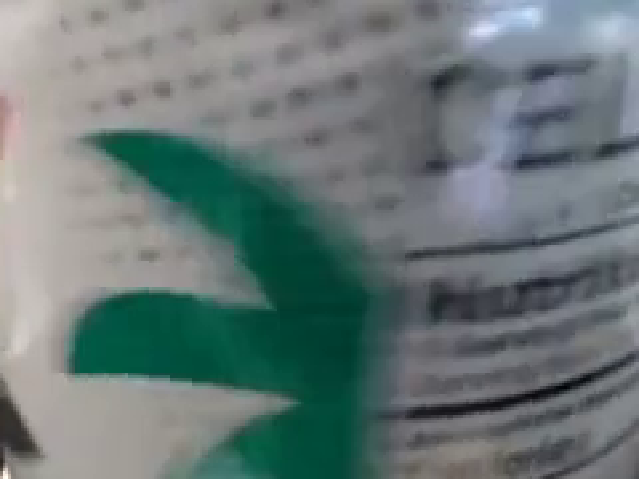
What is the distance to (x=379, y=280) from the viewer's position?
63mm

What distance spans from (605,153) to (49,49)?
3.9 centimetres

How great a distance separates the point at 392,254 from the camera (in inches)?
2.44

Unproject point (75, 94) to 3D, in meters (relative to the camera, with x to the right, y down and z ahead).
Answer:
(-0.017, -0.010, 0.060)

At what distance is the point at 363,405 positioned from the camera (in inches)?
2.63

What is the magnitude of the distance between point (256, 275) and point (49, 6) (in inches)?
0.93

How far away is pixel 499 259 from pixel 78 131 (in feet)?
0.10

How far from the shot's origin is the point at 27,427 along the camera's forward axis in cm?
7.5

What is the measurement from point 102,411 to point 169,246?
0.66 inches

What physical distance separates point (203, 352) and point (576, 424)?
31 mm

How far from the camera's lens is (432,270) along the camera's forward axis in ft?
0.21

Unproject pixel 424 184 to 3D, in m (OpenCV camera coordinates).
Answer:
(0.007, -0.004, 0.060)

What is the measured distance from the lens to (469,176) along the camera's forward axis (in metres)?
0.06

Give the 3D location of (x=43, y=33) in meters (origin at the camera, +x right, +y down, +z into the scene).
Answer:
(-0.019, -0.015, 0.059)

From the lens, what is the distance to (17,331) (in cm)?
7.1

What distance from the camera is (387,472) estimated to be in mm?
70

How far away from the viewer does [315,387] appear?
66 millimetres
